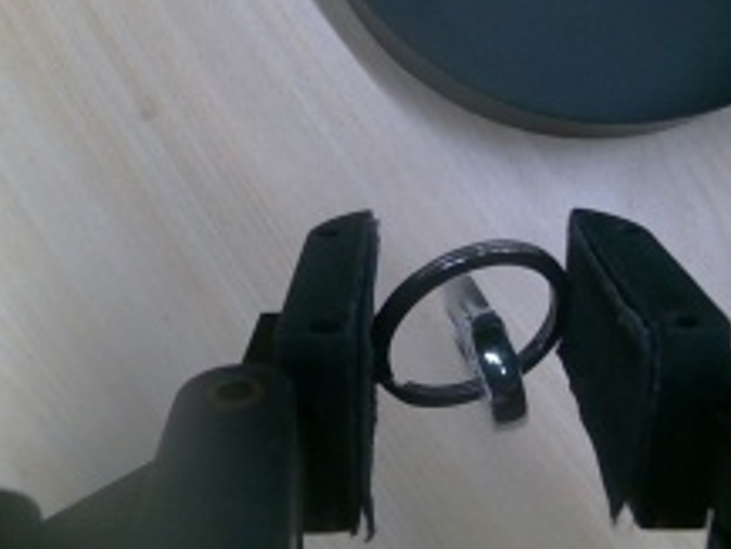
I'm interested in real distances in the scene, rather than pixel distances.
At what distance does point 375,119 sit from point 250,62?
0.120 feet

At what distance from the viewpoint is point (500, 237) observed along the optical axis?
7.55 inches

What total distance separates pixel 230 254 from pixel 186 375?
0.112 ft

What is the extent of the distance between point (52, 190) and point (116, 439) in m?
0.07

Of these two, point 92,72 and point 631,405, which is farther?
point 92,72

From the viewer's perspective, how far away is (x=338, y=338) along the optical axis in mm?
77

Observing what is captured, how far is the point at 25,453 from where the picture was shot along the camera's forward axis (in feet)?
0.66

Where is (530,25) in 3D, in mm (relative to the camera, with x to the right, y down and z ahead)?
(44, -67, 189)

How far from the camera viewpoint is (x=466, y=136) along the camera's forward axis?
191 millimetres

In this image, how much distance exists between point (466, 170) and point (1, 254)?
12.6 cm

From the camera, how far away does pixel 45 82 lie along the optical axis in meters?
0.20

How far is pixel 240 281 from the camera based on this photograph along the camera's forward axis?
0.644 ft

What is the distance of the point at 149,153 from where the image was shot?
0.645 ft

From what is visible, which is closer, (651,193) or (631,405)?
(631,405)

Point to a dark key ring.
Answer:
(469,325)

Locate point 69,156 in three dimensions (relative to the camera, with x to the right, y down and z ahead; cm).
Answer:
(-7.9, -3.2, 19.8)

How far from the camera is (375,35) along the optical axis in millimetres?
188
